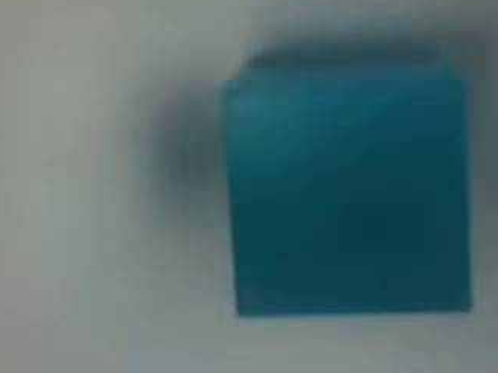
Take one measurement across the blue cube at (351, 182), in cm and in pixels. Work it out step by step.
Real size ≈ 4.0 cm
Endpoints: (229, 186), (467, 180)
Size in the image = √((467 - 229)² + (186 - 180)²) = 238 px
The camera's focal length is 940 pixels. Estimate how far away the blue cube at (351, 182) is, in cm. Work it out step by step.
Depth = focal length × real size / size in the image = 940 × 4.0 / 238 = 15.8 cm
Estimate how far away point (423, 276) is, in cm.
16.0
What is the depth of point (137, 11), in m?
0.196
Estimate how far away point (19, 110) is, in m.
0.201
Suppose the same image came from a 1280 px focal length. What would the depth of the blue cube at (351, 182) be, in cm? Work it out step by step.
Depth = focal length × real size / size in the image = 1280 × 4.0 / 238 = 21.5 cm
